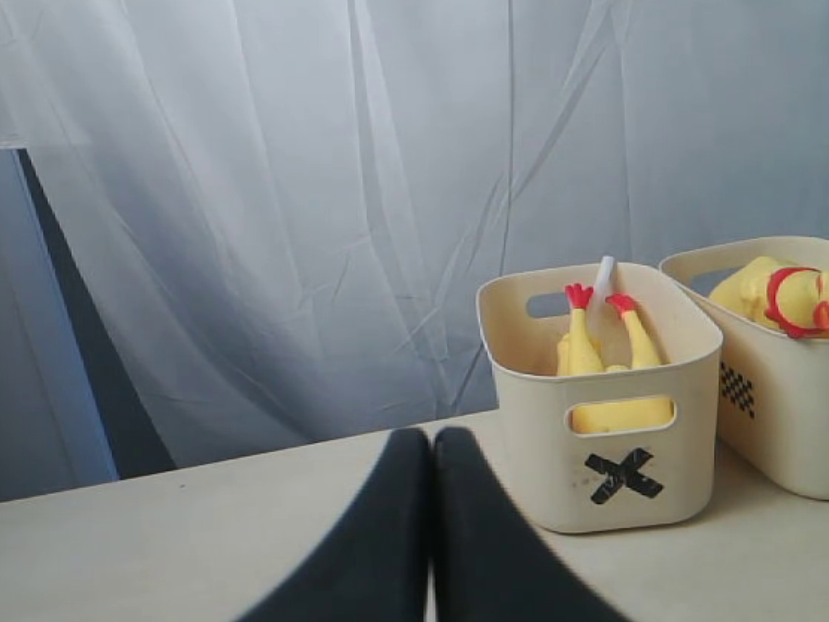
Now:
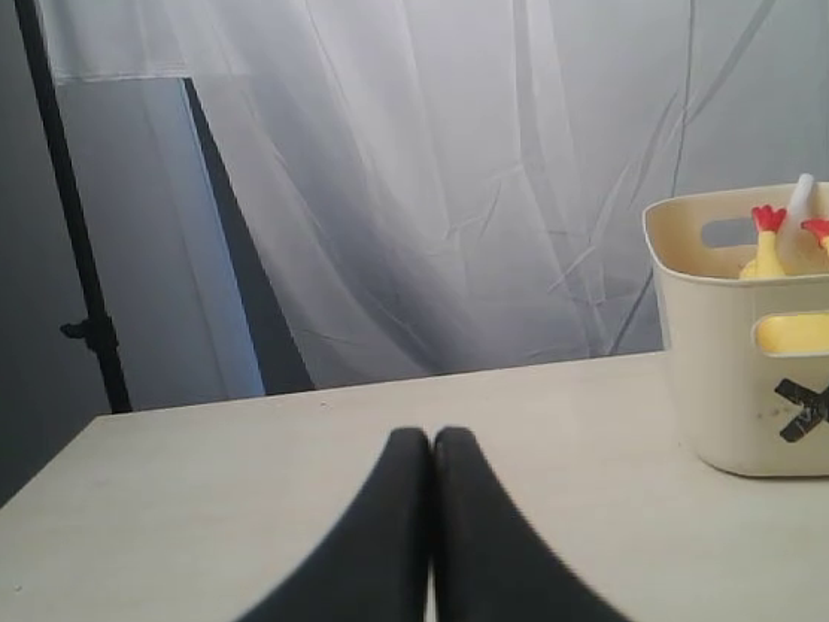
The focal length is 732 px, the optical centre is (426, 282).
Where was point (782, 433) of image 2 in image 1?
[592, 497]
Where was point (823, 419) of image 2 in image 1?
[623, 484]
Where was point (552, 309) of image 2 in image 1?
[401, 366]
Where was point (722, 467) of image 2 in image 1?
[547, 527]
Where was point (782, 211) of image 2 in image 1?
[589, 288]
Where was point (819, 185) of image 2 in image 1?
[618, 265]
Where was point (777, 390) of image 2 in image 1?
[586, 463]
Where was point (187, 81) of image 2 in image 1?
[21, 151]
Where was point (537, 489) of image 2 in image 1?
hidden
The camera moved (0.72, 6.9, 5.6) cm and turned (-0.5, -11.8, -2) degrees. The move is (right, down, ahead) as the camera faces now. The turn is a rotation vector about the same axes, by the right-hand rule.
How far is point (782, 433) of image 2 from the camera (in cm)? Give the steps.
Same point in image 1: (592, 497)
Lens distortion: small
Corrected for the turn = (592, 497) rotated by (0.5, 11.8, 2) degrees = (752, 514)
Shift in y = 514 - 433 = 81 px
Pixels from centre = 514 - 282 = 232 px
Depth = (focal length × move down - pixels from centre × move ahead) / shift = (732 × 6.9 - 232 × 5.6) / 81 = (5050.8 - 1299.2) / 81 = 3751.6 / 81 = 46.3 cm
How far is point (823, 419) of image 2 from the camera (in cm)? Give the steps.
Same point in image 1: (623, 484)
Lens distortion: small
Corrected for the turn = (623, 484) rotated by (0.5, 11.8, 2) degrees = (788, 503)
Shift in y = 503 - 419 = 84 px
Pixels from centre = 503 - 282 = 221 px
Depth = (focal length × move down - pixels from centre × move ahead) / shift = (732 × 6.9 - 221 × 5.6) / 84 = (5050.8 - 1237.6) / 84 = 3813.2 / 84 = 45.4 cm
